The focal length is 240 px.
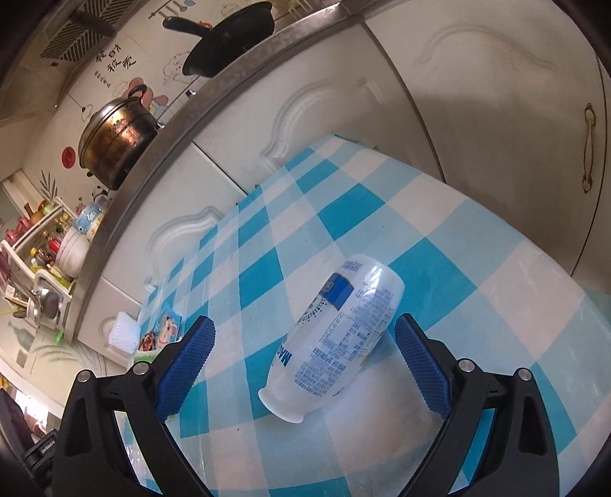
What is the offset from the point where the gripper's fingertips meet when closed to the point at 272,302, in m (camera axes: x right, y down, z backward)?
(-0.031, 0.007, -0.074)

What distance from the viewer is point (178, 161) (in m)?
0.365

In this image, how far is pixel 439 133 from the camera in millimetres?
410

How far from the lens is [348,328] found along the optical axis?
10.3 cm

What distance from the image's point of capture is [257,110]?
0.358 meters

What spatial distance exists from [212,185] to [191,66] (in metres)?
0.380

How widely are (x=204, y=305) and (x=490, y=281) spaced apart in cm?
29.9

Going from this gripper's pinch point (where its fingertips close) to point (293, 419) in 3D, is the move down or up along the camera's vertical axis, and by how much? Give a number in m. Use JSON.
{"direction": "down", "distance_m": 0.055}

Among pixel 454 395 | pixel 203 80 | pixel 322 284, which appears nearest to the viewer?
pixel 454 395

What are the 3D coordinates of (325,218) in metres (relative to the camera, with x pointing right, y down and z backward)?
(0.018, -0.034, -0.232)

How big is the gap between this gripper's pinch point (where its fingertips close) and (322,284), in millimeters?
54

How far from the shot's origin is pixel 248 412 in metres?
0.142

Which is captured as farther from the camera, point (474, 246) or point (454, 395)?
point (474, 246)

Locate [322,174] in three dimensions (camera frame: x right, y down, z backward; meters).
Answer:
(0.021, -0.103, -0.297)

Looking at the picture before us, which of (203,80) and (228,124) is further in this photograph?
(203,80)

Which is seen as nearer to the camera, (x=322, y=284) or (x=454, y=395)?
(x=454, y=395)

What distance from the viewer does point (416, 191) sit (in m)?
0.178

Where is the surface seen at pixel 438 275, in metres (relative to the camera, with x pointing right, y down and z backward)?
(0.080, 0.014, -0.126)

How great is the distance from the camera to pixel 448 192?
15.6 cm

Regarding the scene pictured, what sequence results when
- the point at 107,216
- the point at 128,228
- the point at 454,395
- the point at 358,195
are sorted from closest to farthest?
the point at 454,395, the point at 358,195, the point at 107,216, the point at 128,228

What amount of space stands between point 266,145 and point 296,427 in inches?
16.66

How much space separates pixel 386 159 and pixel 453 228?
0.422 feet

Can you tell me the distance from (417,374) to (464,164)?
0.506 metres

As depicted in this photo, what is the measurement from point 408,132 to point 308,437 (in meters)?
0.562

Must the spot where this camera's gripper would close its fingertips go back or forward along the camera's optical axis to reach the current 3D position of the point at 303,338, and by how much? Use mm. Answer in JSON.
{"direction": "back", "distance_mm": 22}

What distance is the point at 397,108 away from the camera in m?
0.411

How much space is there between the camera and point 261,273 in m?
0.239
